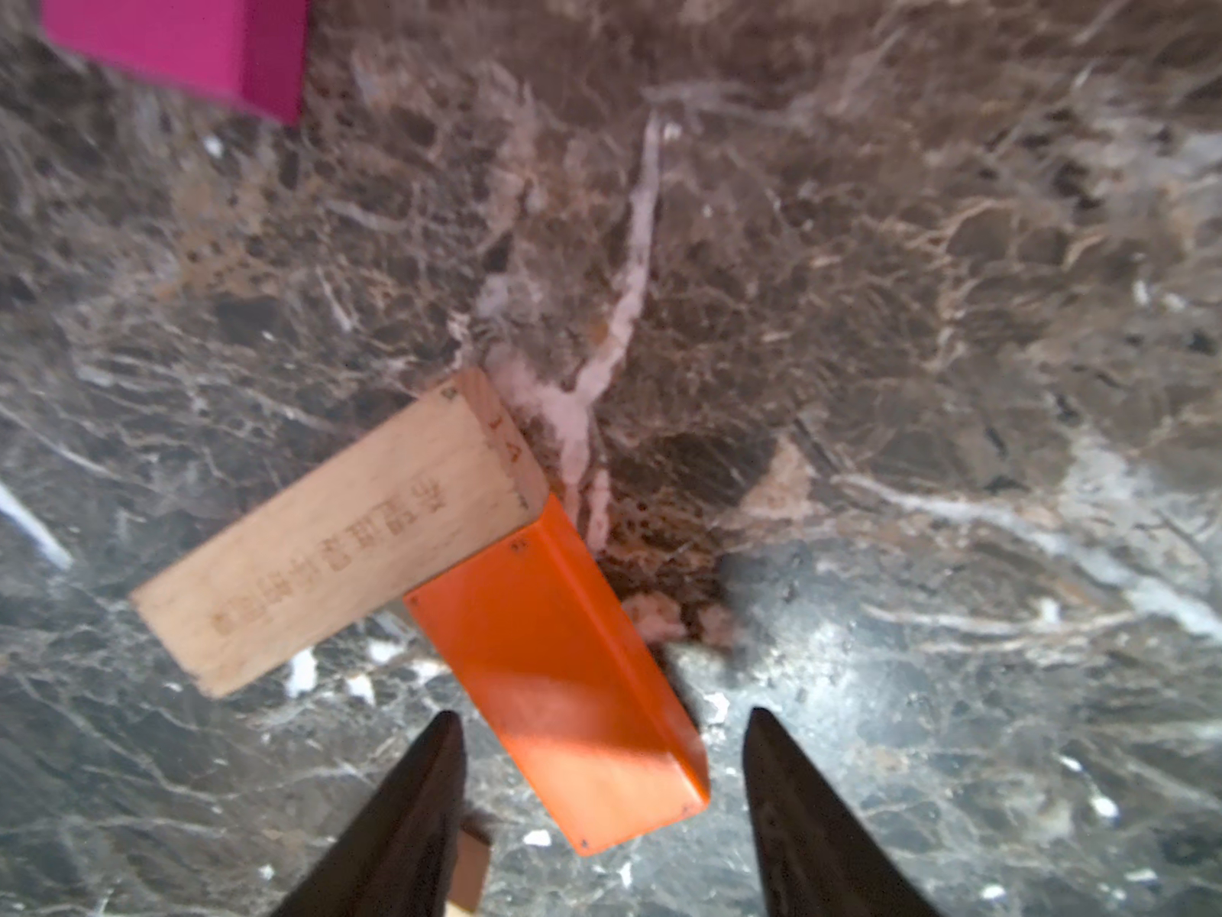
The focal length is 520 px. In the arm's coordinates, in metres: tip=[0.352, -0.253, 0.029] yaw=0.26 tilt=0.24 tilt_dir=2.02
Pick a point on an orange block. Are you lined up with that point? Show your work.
Orange block: at (521, 616)
Spot straight below the gripper: (598, 736)
Error right in the image ≈ -0.013 m
Error up in the image ≈ 0.023 m
Image right, in the arm's axes = (cos(yaw), sin(yaw)) = (cos(0.26), sin(0.26)) = (0.966, 0.257)
Image up, in the arm's axes = (-sin(yaw), cos(yaw)) = (-0.257, 0.966)
Move = error right × image right + error up × image up = -0.013 × (0.966, 0.257) + 0.023 × (-0.257, 0.966) = (-0.018, 0.019) m
Goal = tip + move = (0.352, -0.253) + (-0.018, 0.019) = (0.334, -0.234) m
Distance to move = √((-0.018)² + 0.019²) = 0.026 m
Lined up (within 0.02 m)? 0.026 ≥ 0.02, so no
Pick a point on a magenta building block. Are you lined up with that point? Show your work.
Magenta building block: at (225, 49)
Spot straight below the gripper: (598, 736)
Error right in the image ≈ -0.050 m
Error up in the image ≈ 0.104 m
Image right, in the arm's axes = (cos(yaw), sin(yaw)) = (cos(0.26), sin(0.26)) = (0.966, 0.257)
Image up, in the arm's axes = (-sin(yaw), cos(yaw)) = (-0.257, 0.966)
Move = error right × image right + error up × image up = -0.050 × (0.966, 0.257) + 0.104 × (-0.257, 0.966) = (-0.075, 0.088) m
Goal = tip + move = (0.352, -0.253) + (-0.075, 0.088) = (0.277, -0.165) m
Distance to move = √((-0.075)² + 0.088²) = 0.116 m
Lined up (within 0.02 m)? 0.116 ≥ 0.02, so no
